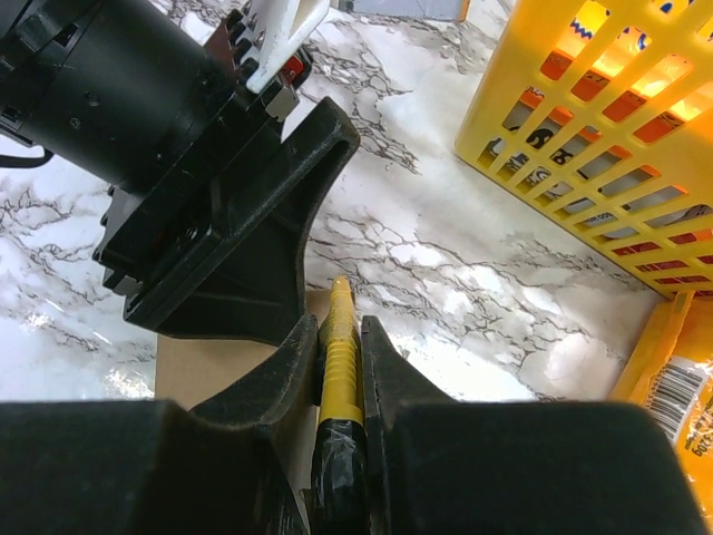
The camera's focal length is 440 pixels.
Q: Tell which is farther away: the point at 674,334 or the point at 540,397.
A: the point at 540,397
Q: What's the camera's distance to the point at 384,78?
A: 29.6 centimeters
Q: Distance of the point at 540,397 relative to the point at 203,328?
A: 21.3 centimeters
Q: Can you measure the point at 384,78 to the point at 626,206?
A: 17.1 centimeters
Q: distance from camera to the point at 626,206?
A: 22.3 centimeters
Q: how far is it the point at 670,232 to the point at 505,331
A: 10.6 centimeters
